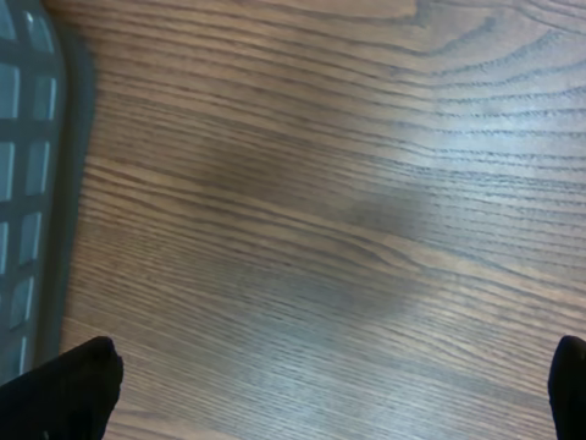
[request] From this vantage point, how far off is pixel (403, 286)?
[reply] Approx. 8.9 inches.
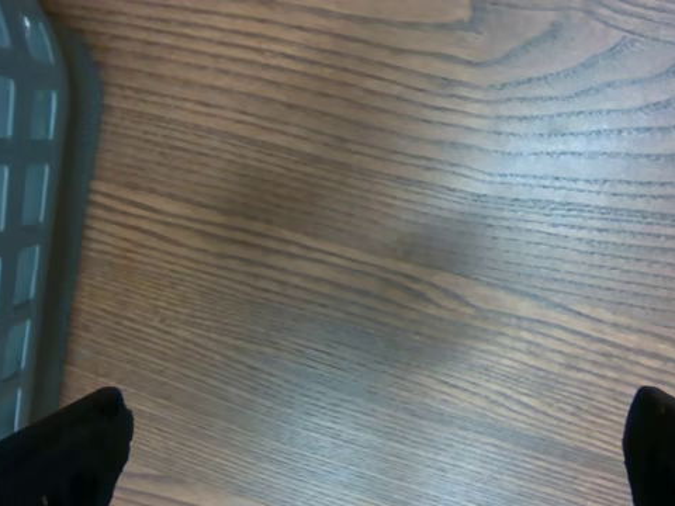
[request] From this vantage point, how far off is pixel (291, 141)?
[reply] Approx. 8.9 inches.
